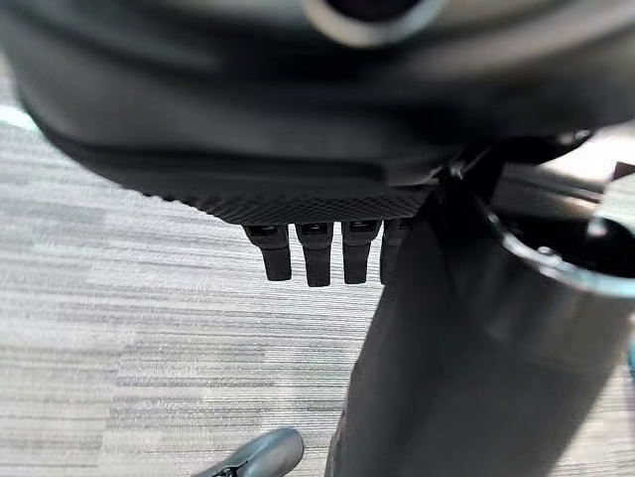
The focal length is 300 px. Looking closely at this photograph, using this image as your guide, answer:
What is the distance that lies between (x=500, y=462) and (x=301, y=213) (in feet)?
0.251

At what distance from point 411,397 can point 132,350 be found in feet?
2.010

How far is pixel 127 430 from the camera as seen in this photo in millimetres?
505

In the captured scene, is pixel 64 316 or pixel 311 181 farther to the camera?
pixel 64 316

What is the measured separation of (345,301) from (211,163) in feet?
1.952

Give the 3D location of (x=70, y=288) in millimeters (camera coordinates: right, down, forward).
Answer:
(-472, 70, 544)

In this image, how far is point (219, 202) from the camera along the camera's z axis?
7.8 cm

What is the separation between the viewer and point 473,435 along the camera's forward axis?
0.064 m

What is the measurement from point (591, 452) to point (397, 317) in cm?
91.4

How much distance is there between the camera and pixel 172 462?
0.506 metres

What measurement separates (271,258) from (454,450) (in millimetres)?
125

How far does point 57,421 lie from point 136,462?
0.479ft

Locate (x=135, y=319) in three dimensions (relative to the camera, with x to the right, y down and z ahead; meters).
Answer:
(-0.359, 0.127, 0.551)

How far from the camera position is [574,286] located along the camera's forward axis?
4.7 cm

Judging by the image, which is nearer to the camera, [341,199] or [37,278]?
[341,199]

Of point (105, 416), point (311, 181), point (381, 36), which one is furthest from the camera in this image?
point (105, 416)

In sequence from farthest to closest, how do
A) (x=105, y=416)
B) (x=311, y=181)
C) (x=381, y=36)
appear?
1. (x=105, y=416)
2. (x=311, y=181)
3. (x=381, y=36)

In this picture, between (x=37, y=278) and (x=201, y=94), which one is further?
(x=37, y=278)

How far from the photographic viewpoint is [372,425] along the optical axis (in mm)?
82

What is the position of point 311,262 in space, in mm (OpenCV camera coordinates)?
(-12, 7, 171)

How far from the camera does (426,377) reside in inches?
2.58

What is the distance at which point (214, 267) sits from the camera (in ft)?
1.965

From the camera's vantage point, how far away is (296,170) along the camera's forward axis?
0.063 metres
